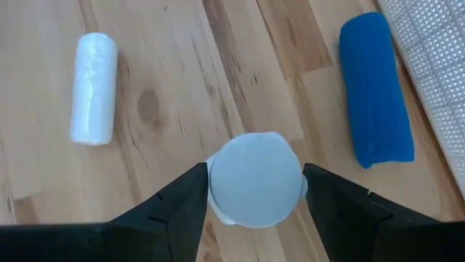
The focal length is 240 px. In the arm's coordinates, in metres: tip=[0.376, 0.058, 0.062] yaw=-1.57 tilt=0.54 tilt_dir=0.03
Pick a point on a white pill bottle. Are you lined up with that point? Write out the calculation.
White pill bottle: pixel (253, 178)
Where the gripper would land: (257, 172)
Error right in the image ≈ -0.003 m
Error up in the image ≈ -0.003 m
Image right, in the arm's axes = (cos(yaw), sin(yaw)) = (cos(-1.57), sin(-1.57)) = (0.001, -1.000)
Image up, in the arm's axes = (-sin(yaw), cos(yaw)) = (1.000, 0.001)
Move = error right * image right + error up * image up = -0.003 * (0.001, -1.000) + (-0.003) * (1.000, 0.001) = (-0.003, 0.003) m
Goal = tip + move = (0.376, 0.058) + (-0.003, 0.003) = (0.373, 0.061) m
Length of the move = sqrt((-0.003)^2 + 0.003^2) = 0.004 m
Lined up (within 0.02 m)? 0.004 < 0.02, so yes
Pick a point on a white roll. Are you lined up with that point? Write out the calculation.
White roll: pixel (95, 86)
Where the gripper would land: (257, 172)
Error right in the image ≈ -0.108 m
Error up in the image ≈ 0.058 m
Image right, in the arm's axes = (cos(yaw), sin(yaw)) = (cos(-1.57), sin(-1.57)) = (0.001, -1.000)
Image up, in the arm's axes = (-sin(yaw), cos(yaw)) = (1.000, 0.001)
Move = error right * image right + error up * image up = -0.108 * (0.001, -1.000) + 0.058 * (1.000, 0.001) = (0.058, 0.108) m
Goal = tip + move = (0.376, 0.058) + (0.058, 0.108) = (0.434, 0.166) m
Length of the move = sqrt(0.058^2 + 0.108^2) = 0.123 m
Lined up (within 0.02 m)? 0.123 >= 0.02, so no
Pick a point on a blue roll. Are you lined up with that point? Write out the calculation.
Blue roll: pixel (374, 92)
Where the gripper would land: (257, 172)
Error right in the image ≈ 0.087 m
Error up in the image ≈ 0.056 m
Image right, in the arm's axes = (cos(yaw), sin(yaw)) = (cos(-1.57), sin(-1.57)) = (0.001, -1.000)
Image up, in the arm's axes = (-sin(yaw), cos(yaw)) = (1.000, 0.001)
Move = error right * image right + error up * image up = 0.087 * (0.001, -1.000) + 0.056 * (1.000, 0.001) = (0.056, -0.087) m
Goal = tip + move = (0.376, 0.058) + (0.056, -0.087) = (0.432, -0.029) m
Length of the move = sqrt(0.056^2 + (-0.087)^2) = 0.103 m
Lined up (within 0.02 m)? 0.103 >= 0.02, so no
